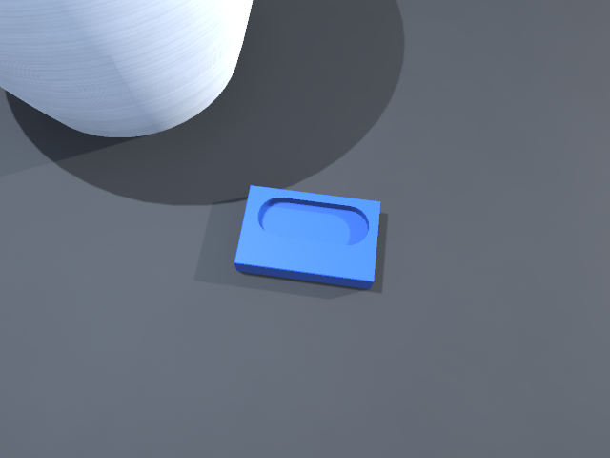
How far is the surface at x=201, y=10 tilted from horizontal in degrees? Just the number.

81

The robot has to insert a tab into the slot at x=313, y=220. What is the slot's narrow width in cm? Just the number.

2.9

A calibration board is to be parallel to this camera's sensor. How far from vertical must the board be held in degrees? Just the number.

66

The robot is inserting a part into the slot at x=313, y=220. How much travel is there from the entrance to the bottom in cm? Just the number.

0.7

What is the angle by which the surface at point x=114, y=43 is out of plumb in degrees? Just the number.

8

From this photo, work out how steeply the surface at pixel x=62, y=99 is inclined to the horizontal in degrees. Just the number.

76

